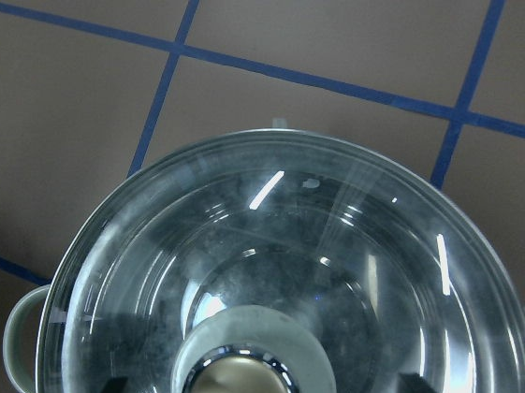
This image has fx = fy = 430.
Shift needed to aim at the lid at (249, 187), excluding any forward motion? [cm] 0.0 centimetres to the left and 7.2 centimetres up.
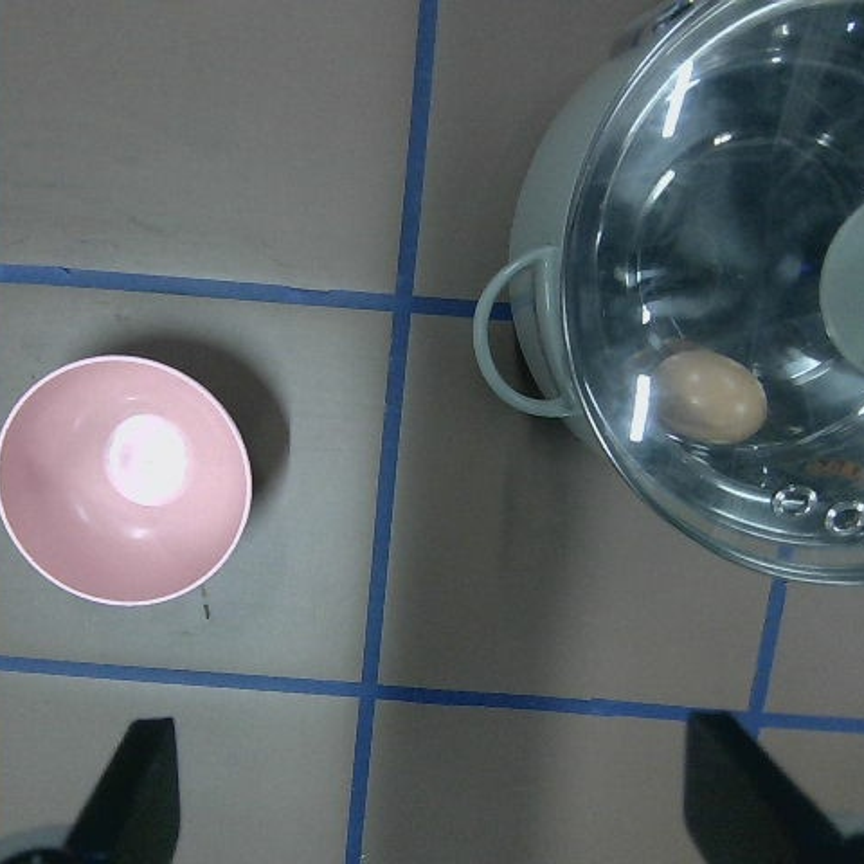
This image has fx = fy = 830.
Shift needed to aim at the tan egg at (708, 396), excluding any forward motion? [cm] 15.5 centimetres to the right and 5.0 centimetres up.
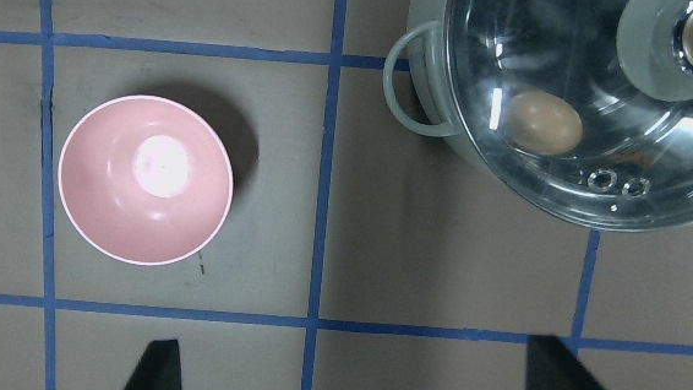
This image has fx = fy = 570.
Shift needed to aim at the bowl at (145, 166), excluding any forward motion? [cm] 14.8 centimetres to the left and 0.7 centimetres up.
